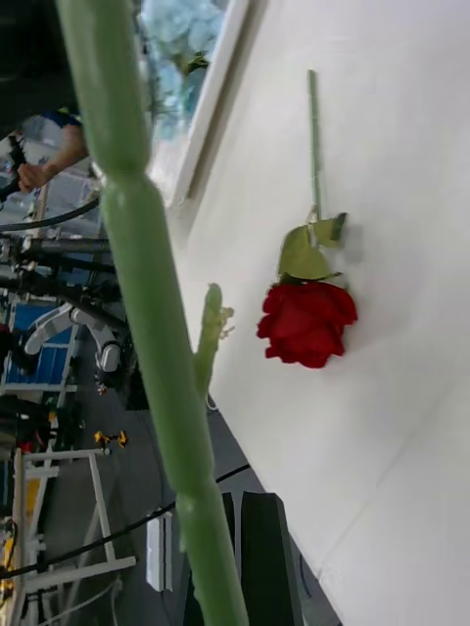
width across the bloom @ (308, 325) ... 7 cm
